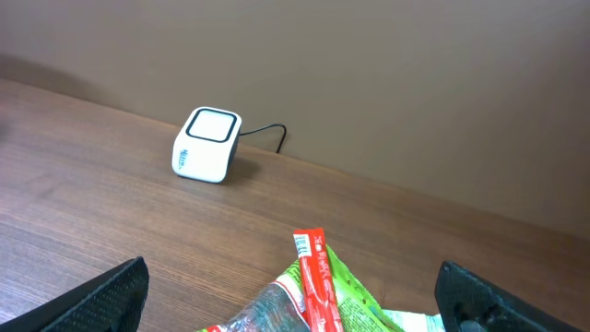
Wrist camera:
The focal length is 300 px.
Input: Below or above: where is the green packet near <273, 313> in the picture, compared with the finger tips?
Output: below
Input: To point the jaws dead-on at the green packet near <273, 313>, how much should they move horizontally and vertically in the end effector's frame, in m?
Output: 0.017 to the left / 0.158 down
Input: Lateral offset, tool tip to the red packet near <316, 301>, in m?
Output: 0.021 to the right
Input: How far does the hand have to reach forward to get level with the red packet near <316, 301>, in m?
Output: 0.121
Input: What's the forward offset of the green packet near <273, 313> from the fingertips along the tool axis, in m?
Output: 0.114
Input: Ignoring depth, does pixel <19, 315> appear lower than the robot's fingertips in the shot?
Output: yes
